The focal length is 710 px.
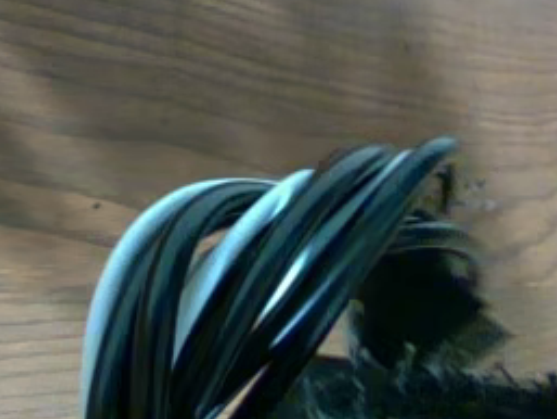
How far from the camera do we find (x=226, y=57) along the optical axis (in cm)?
27.2

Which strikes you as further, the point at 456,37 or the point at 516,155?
the point at 516,155

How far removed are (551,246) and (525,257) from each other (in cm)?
3.1

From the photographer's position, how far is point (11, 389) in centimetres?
20.4

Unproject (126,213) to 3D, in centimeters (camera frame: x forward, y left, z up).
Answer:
(23.7, 5.2, -0.1)

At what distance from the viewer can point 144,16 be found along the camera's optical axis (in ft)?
0.80

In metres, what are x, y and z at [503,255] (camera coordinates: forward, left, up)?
(0.411, -0.117, -0.025)

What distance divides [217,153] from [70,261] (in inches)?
2.93

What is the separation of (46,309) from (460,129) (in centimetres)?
24.5

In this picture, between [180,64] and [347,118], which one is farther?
[347,118]

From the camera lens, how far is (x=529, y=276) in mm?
431

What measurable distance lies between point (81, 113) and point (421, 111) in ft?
0.62

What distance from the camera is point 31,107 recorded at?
213mm

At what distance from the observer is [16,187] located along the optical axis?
0.682 ft

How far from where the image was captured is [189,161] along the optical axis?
0.26 meters

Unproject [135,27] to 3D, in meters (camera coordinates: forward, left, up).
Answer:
(0.242, 0.050, 0.063)

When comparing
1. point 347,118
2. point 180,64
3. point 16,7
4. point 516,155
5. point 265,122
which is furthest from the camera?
point 516,155

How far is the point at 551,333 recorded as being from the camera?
448 millimetres

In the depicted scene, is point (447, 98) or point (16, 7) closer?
point (16, 7)

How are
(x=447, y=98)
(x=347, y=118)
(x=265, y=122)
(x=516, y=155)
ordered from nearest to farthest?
1. (x=265, y=122)
2. (x=347, y=118)
3. (x=447, y=98)
4. (x=516, y=155)

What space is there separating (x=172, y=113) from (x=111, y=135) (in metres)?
0.03

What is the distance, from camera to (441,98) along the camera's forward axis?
1.221ft

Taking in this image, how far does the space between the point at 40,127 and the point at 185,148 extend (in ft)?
0.19
